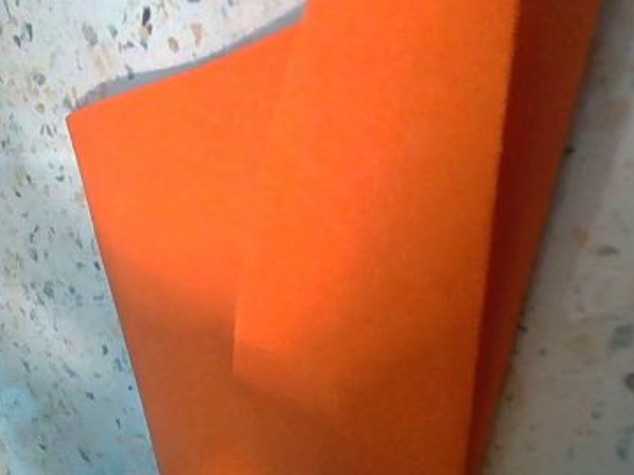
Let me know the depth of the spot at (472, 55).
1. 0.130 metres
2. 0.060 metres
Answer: 2. 0.060 metres
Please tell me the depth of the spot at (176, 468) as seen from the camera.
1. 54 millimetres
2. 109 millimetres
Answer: 2. 109 millimetres
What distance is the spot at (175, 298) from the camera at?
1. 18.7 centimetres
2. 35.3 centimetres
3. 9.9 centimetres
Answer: 3. 9.9 centimetres
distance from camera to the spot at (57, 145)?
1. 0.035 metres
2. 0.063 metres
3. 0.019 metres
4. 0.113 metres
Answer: 4. 0.113 metres
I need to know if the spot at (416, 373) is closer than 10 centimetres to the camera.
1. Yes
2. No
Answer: 1. Yes
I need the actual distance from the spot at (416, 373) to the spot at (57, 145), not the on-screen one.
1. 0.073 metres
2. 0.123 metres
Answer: 1. 0.073 metres
